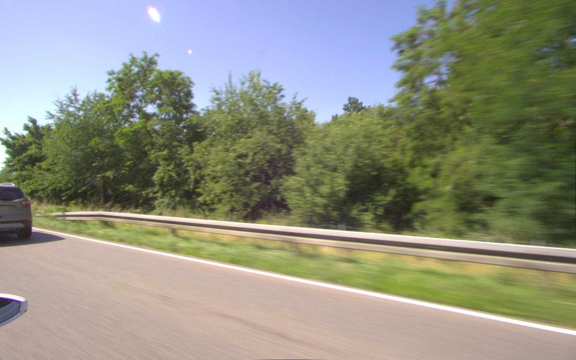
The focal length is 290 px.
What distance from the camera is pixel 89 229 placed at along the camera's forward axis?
33.3 ft

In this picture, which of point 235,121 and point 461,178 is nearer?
point 461,178

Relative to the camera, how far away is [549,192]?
7648mm

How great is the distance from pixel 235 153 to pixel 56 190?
18.4 metres

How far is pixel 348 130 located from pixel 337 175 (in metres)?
2.33

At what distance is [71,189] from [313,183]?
2171 centimetres

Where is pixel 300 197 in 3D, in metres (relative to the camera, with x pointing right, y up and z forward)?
(0.61, -0.58, 14.81)

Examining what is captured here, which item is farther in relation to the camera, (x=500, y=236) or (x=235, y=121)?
(x=235, y=121)

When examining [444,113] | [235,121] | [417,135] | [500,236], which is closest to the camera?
[500,236]

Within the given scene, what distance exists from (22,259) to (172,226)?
3.13m

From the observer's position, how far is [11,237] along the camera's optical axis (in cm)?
915

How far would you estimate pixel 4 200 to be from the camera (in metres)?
7.76

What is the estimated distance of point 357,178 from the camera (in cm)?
1470

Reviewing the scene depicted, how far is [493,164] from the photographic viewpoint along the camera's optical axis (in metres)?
10.0

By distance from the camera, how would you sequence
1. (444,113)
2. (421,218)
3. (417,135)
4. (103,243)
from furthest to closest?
(417,135) > (421,218) > (444,113) > (103,243)

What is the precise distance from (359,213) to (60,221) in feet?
47.7

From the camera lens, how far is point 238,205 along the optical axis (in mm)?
21223

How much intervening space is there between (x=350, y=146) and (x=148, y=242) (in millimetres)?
10020

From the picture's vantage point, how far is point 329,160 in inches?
598

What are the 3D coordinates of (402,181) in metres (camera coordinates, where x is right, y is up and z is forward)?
(6.77, 0.25, 17.45)

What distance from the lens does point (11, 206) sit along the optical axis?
782 cm

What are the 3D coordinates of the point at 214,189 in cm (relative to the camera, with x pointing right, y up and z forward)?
(-432, -25, 1725)

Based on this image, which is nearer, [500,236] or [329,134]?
[500,236]
